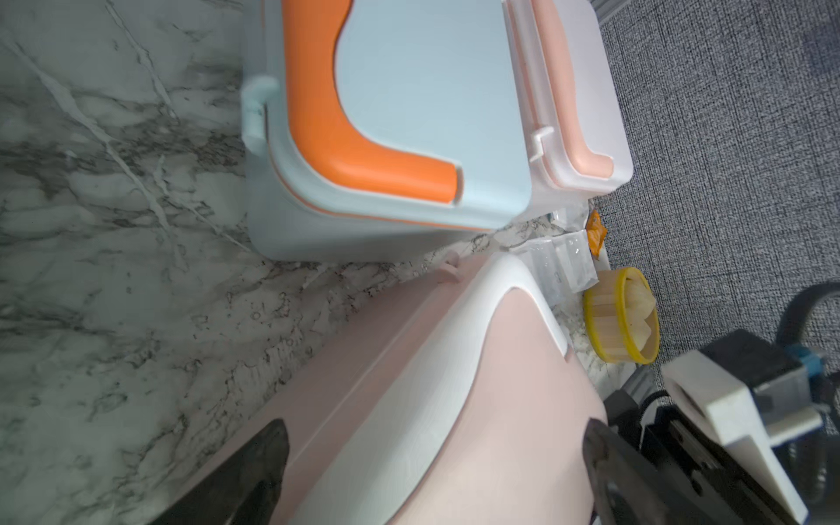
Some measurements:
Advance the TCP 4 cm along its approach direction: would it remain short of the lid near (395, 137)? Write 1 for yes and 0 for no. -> 1
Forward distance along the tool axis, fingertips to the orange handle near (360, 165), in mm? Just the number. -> 60
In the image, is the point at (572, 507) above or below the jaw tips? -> below
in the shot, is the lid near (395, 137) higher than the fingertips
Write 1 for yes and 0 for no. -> 1
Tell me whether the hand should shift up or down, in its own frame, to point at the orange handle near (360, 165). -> up
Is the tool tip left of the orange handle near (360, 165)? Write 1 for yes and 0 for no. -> 0
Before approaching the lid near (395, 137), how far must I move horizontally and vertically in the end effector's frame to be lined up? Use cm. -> left 1.4, up 7.8
